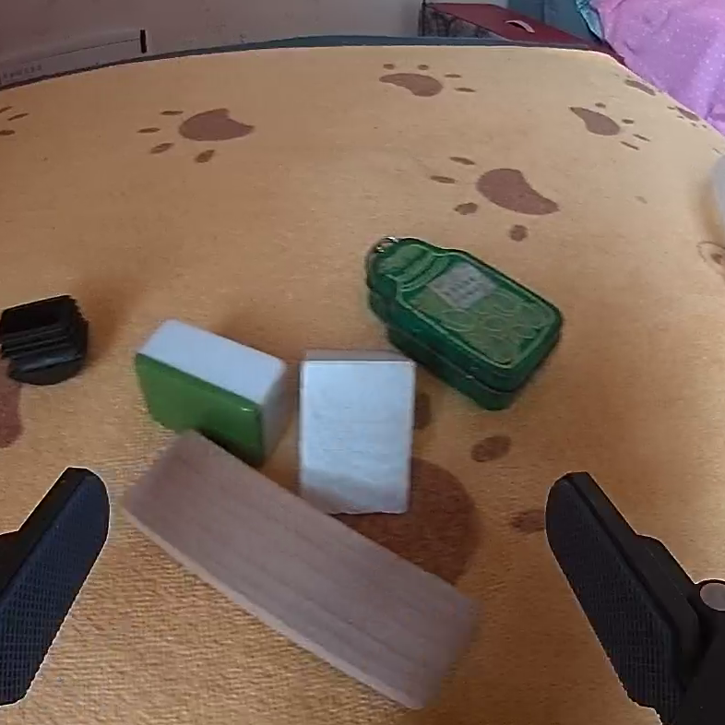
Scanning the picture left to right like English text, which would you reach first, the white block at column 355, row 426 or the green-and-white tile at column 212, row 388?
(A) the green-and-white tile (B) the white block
A
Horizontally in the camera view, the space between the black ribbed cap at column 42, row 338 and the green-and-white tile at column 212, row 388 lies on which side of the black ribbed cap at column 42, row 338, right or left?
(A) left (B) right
B
